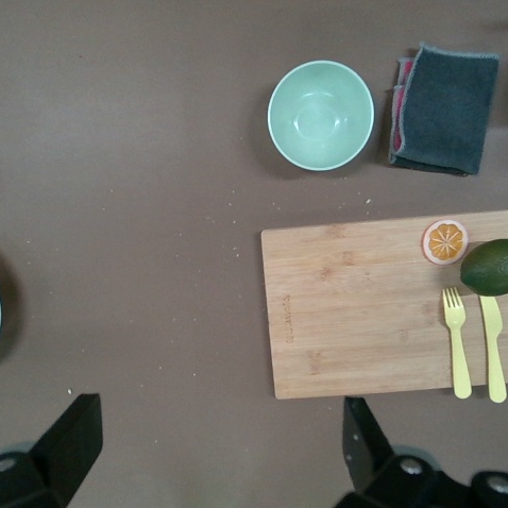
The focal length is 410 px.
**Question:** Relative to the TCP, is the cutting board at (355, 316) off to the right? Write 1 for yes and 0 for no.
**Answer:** 1

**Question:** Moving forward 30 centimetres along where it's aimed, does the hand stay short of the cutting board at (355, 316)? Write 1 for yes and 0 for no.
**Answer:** 1

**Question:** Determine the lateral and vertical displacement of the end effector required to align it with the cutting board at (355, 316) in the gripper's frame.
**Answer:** 15.0 centimetres right, 6.4 centimetres down

